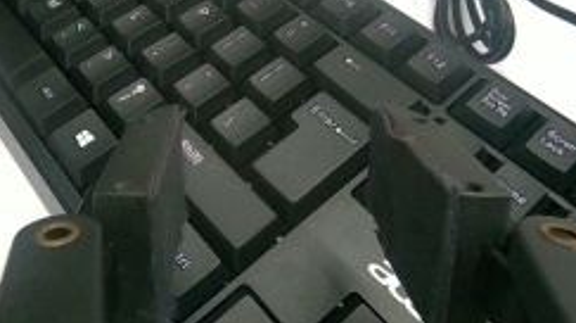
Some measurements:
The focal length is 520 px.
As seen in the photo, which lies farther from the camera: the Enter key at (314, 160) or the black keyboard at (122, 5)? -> I'd go with the black keyboard.
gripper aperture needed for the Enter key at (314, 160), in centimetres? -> The Enter key at (314, 160): about 2.0 centimetres.
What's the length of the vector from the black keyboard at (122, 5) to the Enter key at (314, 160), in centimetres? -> Best guess: 9.3 centimetres.
